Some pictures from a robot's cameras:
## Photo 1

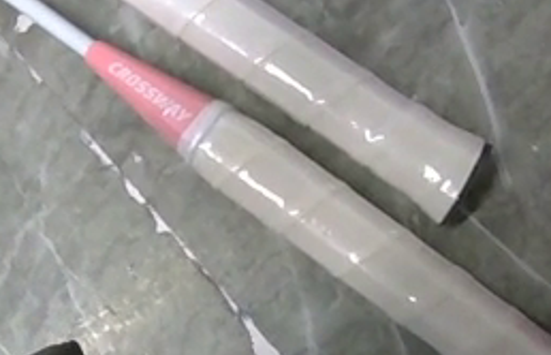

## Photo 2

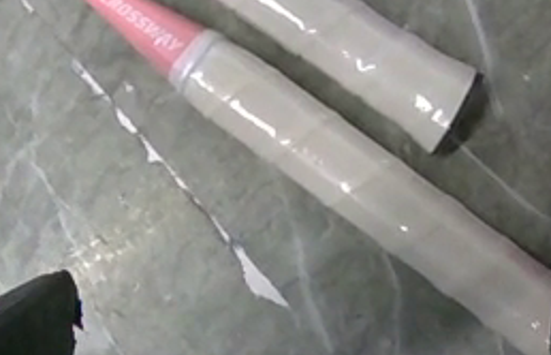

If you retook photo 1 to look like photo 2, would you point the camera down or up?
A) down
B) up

A

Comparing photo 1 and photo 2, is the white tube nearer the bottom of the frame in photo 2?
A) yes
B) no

B

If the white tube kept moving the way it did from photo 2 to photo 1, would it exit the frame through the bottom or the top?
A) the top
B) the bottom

B

